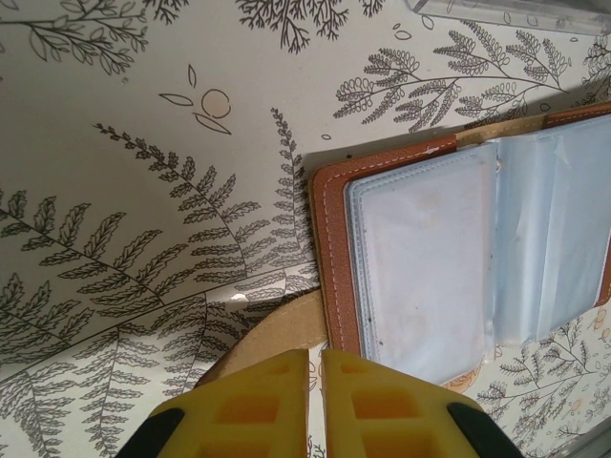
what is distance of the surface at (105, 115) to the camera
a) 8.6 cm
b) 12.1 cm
a
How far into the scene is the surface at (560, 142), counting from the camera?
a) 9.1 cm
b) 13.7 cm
b
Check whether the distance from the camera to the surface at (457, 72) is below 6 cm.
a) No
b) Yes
a
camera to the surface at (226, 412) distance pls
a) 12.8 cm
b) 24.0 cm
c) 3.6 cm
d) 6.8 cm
d
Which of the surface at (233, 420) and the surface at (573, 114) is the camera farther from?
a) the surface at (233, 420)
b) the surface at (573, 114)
b
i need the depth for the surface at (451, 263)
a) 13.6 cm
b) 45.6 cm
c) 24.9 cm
a
